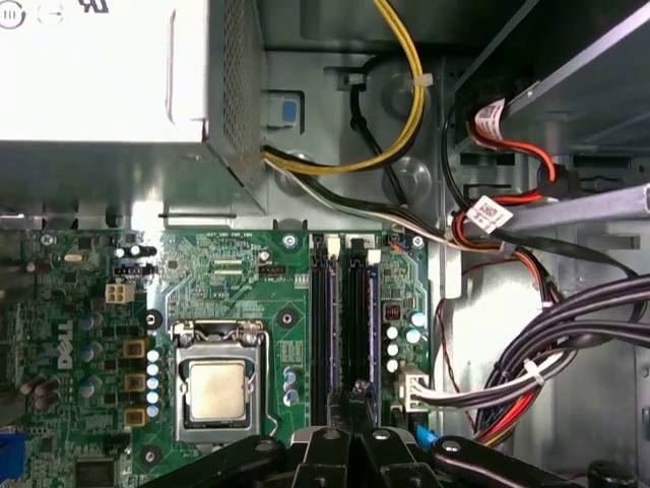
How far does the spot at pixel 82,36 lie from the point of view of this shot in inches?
I'd estimate 3.3 inches.
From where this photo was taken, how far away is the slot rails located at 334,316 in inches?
Around 8.7 inches.
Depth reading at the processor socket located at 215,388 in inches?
Depth: 8.6 inches.
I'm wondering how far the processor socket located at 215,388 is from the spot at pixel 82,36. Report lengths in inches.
approx 7.1 inches
